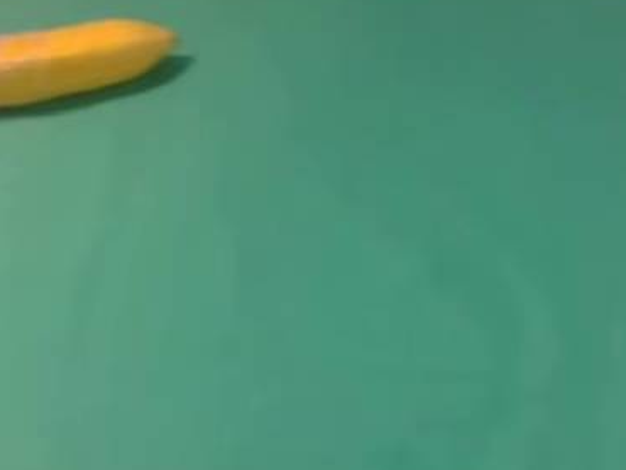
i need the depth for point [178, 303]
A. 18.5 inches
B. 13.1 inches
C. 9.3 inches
A. 18.5 inches

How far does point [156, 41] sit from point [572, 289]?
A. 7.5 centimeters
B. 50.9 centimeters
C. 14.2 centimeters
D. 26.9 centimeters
D. 26.9 centimeters

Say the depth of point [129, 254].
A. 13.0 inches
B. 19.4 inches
B. 19.4 inches

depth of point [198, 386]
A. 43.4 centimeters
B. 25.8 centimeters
A. 43.4 centimeters

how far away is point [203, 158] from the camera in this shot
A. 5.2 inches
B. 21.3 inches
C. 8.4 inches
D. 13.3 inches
B. 21.3 inches

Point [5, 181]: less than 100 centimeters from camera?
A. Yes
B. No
A. Yes

